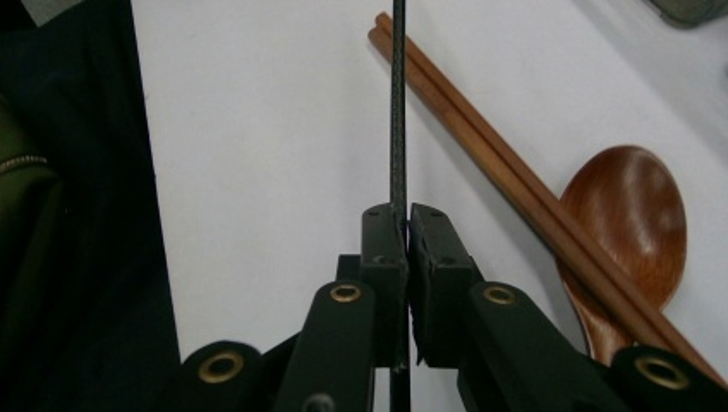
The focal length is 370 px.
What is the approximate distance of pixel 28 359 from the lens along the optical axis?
22.2 centimetres

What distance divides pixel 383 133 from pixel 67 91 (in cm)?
26.5

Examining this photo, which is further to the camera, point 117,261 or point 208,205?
point 117,261

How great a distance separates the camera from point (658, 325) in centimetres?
11.3

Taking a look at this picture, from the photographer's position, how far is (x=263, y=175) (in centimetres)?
16.7

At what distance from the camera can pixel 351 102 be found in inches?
7.09

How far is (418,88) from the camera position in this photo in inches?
6.74

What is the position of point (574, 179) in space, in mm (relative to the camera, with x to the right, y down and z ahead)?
(79, -10, 140)

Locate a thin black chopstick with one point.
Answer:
(397,95)

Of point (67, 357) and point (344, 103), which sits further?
point (67, 357)

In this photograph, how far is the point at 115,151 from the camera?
0.912 feet

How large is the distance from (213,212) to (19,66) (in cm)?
26.6

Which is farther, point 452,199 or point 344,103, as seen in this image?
point 344,103

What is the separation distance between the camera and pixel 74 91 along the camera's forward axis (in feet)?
0.93

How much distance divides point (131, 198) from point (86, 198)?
27 millimetres

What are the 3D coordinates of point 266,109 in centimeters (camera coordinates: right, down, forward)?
(-4.7, -4.8, 18.3)

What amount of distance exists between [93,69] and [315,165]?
25.2cm

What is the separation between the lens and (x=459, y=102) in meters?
0.16
